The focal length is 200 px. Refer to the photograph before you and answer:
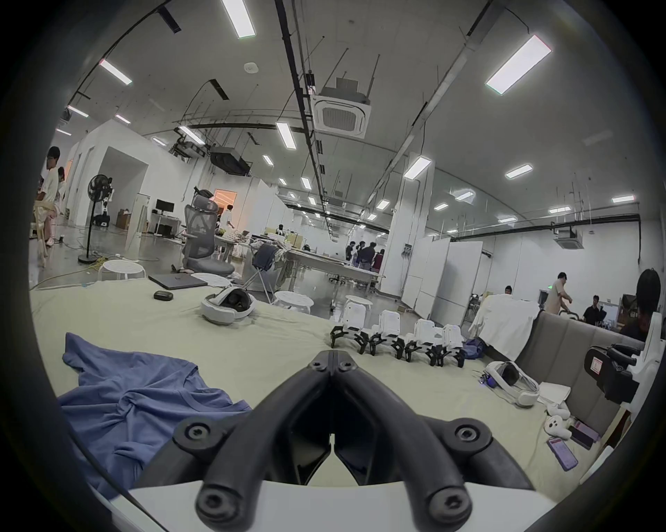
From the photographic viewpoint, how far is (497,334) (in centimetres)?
77.0

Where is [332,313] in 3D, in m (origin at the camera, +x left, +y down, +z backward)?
(0.023, 0.741, -3.004)

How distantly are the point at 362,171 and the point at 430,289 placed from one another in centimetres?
540.1

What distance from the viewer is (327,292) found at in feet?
15.21

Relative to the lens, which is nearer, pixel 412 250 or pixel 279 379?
pixel 279 379

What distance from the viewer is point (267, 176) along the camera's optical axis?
7.31m

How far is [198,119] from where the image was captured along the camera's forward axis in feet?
15.50

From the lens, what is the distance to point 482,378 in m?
0.58

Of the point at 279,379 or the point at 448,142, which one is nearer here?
the point at 279,379

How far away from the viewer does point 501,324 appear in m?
0.77

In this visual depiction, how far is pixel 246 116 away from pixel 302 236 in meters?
5.06

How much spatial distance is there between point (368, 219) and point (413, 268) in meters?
3.39

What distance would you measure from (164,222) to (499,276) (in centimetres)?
1254.1

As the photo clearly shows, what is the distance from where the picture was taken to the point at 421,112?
10.142 feet

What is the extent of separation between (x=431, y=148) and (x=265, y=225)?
6750mm

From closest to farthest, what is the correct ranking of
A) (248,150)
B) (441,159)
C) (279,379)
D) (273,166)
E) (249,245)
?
(279,379) < (249,245) < (441,159) < (248,150) < (273,166)

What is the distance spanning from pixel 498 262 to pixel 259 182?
996.6cm

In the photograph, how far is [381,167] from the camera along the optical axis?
657.4 cm

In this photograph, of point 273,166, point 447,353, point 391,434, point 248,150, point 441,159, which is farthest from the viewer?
point 273,166

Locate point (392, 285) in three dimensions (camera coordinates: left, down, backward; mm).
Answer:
(-1869, 627, -6038)

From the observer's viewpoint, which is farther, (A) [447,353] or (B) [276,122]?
(B) [276,122]

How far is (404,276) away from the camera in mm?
6011

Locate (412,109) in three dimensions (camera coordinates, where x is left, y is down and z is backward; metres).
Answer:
(-2.002, -3.971, -3.672)
